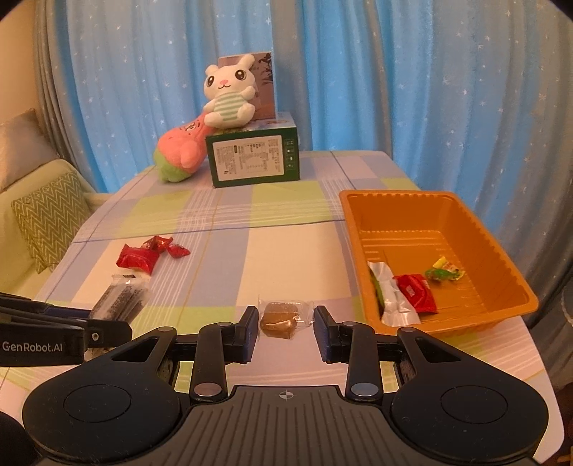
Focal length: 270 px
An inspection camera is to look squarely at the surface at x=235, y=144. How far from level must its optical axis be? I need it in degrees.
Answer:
Roughly 4 degrees.
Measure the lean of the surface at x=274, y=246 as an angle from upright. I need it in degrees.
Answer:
Roughly 90 degrees.
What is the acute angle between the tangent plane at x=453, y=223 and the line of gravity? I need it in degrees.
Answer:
Roughly 13 degrees.
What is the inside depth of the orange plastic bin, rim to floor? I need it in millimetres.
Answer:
Roughly 68 mm.
